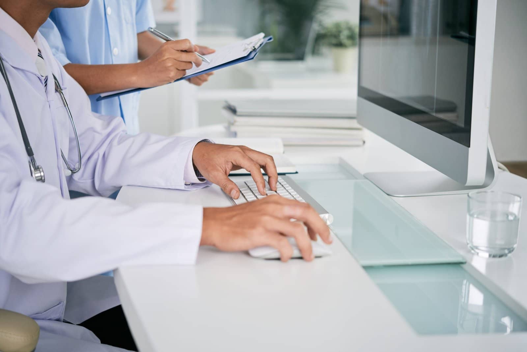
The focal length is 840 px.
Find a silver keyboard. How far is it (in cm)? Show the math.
Pixel: (281, 190)
Edge pixels: (232, 179), (332, 216)
Span in the image = sqrt((332 - 232)**2 + (216 - 179)**2) = 107 px
Real span ~ 16.1 cm
Distance from the camera = focal length * real span / span in the image = 840 * 16.1 / 107 = 126.4 cm
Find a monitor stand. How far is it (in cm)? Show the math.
Pixel: (429, 181)
Edge pixels: (364, 176), (496, 173)
Span in the image = sqrt((496 - 364)**2 + (176 - 173)**2) = 132 px
Real span ~ 21.5 cm
Distance from the camera = focal length * real span / span in the image = 840 * 21.5 / 132 = 136.8 cm
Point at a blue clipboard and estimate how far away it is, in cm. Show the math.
Pixel: (203, 72)
Edge pixels: (97, 100), (271, 40)
Span in the image = sqrt((271 - 97)**2 + (100 - 40)**2) = 184 px
Real span ~ 30.2 cm
Distance from the camera = focal length * real span / span in the image = 840 * 30.2 / 184 = 137.9 cm
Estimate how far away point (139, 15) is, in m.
1.936
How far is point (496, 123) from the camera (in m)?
1.673
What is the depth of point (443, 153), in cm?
125.1
